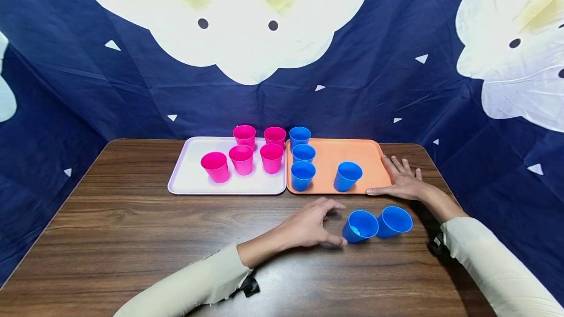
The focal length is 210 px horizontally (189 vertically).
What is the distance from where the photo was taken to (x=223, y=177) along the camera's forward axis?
53.8 cm

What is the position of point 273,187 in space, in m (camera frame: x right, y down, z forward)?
(-0.041, 0.089, 0.554)

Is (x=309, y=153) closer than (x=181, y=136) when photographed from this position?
Yes

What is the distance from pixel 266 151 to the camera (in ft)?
1.73

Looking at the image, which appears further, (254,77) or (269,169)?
(269,169)

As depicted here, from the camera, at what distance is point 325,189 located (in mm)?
571

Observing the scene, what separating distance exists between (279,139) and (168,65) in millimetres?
315

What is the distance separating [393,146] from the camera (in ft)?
2.31

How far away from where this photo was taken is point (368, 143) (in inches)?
26.91

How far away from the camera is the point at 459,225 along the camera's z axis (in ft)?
1.30

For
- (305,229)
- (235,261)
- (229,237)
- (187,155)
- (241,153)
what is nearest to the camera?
(235,261)

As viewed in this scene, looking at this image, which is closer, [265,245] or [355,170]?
[265,245]

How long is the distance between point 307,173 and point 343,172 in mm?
87

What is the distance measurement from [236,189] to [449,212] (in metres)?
0.49

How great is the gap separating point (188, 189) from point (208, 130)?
0.21 m

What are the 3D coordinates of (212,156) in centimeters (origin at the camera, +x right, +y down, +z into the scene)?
(-18.6, -0.2, 50.0)

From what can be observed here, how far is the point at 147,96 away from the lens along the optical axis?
1.660ft

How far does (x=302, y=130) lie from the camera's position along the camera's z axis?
59.6 cm

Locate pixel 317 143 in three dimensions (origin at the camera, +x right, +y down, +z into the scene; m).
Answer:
(0.095, -0.054, 0.697)

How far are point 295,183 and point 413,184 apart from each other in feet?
0.96

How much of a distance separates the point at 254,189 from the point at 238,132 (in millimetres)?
180

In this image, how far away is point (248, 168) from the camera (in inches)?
22.38

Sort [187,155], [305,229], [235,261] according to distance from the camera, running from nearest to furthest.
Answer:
[235,261] → [305,229] → [187,155]
